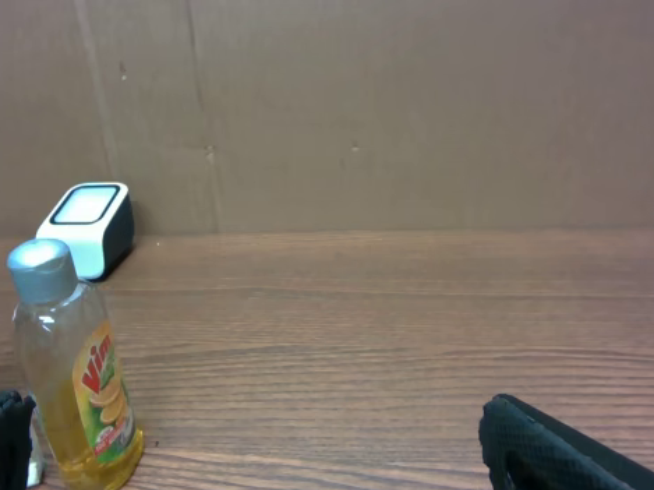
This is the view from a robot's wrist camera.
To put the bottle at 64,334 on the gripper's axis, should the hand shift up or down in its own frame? down
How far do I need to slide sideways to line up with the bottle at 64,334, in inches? 4.4 in left
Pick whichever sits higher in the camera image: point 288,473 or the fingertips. the fingertips
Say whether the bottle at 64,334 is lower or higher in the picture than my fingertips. higher
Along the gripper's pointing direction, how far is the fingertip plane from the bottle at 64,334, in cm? 13.2 cm
